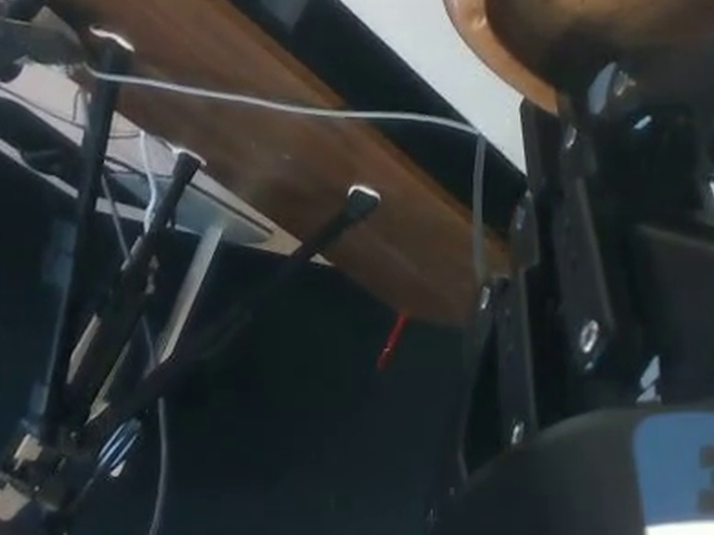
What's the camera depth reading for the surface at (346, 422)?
~1.48 metres
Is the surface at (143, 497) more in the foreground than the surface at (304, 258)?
No
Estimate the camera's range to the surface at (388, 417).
~1.44 metres
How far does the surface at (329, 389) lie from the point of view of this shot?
~1.51 metres
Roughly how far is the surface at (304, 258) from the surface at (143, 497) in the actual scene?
~0.73 metres
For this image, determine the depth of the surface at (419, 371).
~1.44 metres
